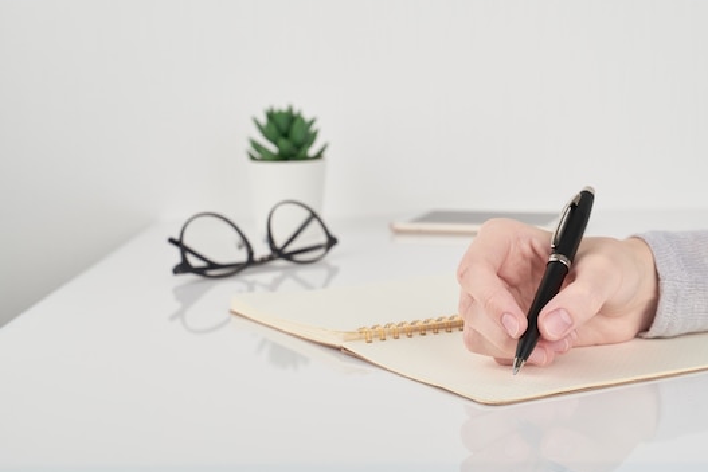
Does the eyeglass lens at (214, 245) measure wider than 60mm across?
Nope.
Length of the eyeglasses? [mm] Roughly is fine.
136mm.
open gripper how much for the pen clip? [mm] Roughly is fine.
4mm.
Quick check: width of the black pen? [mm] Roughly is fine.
14mm.
